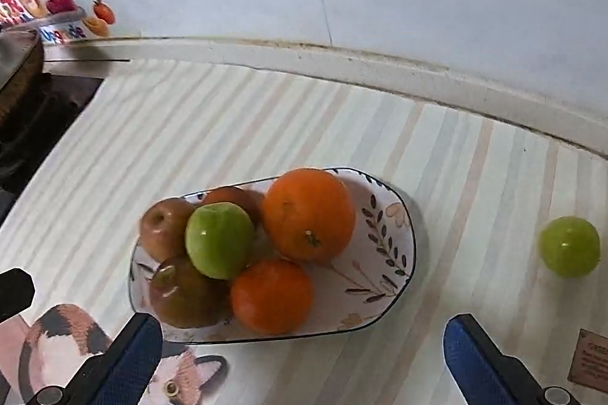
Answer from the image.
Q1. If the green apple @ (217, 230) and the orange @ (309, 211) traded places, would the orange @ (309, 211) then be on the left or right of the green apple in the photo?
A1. left

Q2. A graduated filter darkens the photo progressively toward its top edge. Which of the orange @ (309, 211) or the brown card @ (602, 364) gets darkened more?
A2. the orange

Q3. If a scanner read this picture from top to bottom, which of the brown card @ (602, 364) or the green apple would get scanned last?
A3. the brown card

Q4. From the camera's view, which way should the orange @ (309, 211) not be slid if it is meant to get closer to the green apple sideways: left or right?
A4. right

